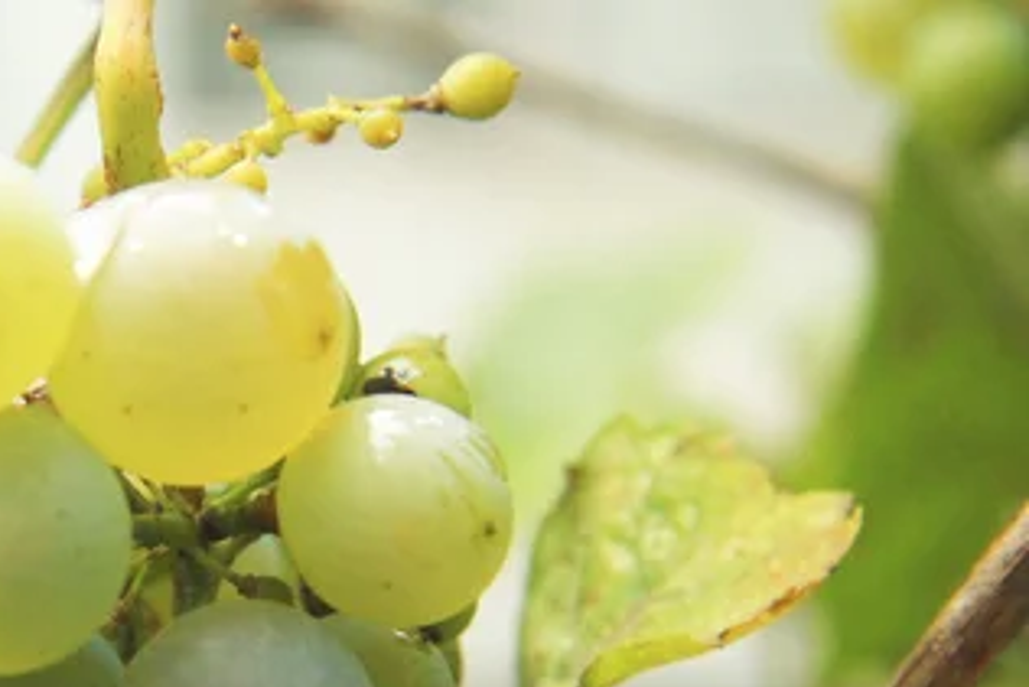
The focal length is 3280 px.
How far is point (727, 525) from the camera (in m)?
0.23
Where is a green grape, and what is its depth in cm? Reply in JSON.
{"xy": [203, 336], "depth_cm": 18.3}
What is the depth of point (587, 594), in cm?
23.9
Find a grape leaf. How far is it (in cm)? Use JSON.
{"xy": [665, 561], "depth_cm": 23.6}
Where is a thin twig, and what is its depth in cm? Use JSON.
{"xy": [60, 102], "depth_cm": 22.4}
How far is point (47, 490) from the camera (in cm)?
18.3
